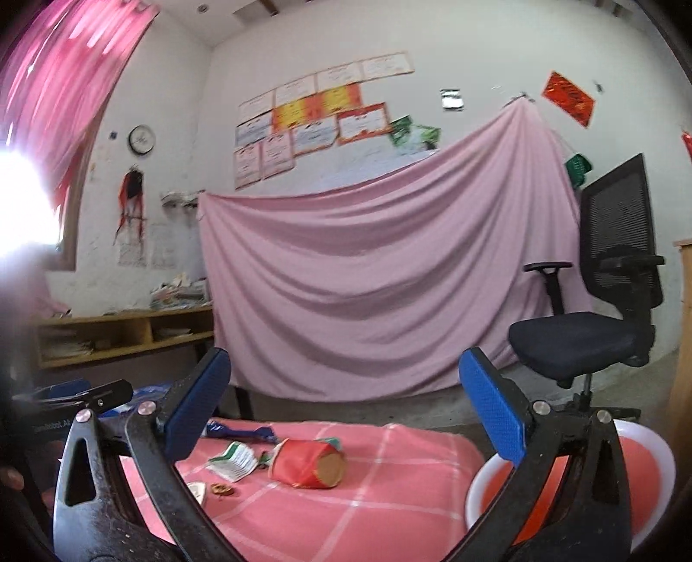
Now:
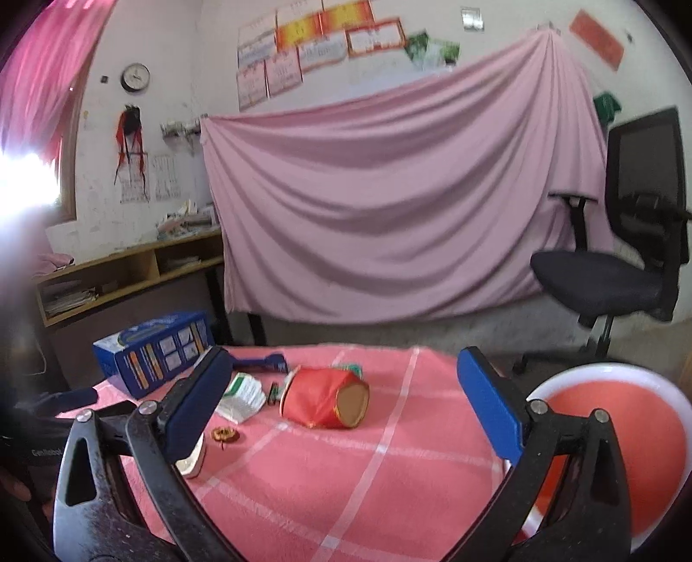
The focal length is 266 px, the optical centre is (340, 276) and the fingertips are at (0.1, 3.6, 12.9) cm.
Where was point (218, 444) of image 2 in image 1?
[216, 496]
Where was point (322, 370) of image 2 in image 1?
[306, 442]
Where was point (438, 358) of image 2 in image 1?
[410, 433]
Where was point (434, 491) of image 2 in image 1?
[400, 533]
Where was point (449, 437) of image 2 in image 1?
[416, 494]
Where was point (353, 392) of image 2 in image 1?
[331, 460]
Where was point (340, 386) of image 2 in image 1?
[320, 454]
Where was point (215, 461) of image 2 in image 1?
[214, 509]
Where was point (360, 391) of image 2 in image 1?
[337, 459]
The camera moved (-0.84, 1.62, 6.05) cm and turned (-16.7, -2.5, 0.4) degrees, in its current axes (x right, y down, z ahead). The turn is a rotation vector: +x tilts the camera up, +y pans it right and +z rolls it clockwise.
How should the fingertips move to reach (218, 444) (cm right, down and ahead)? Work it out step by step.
Match in image 1: (216, 496)
Lens distortion: too large to triangulate
Depth by eye ≈ 19.8 cm
Right of the camera ≈ -11.7 cm
Down from the camera ≈ 16.2 cm
From the fingertips = (right, down, depth) − fingertips = (-11.7, 16.2, 19.8) − (0.1, 3.6, 12.9) = (-11.8, 12.6, 6.9) cm
Would closing now pinch that exact spot? no
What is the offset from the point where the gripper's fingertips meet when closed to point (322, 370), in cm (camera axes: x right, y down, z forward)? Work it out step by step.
Match in image 1: (306, 442)
Lens distortion: too large to triangulate
Depth by eye ≈ 26.3 cm
Right of the camera ≈ -1.9 cm
Down from the camera ≈ 9.8 cm
From the fingertips = (right, down, depth) − fingertips = (-1.9, 9.8, 26.3) − (0.1, 3.6, 12.9) = (-2.0, 6.2, 13.4) cm
Would closing now pinch that exact spot? no
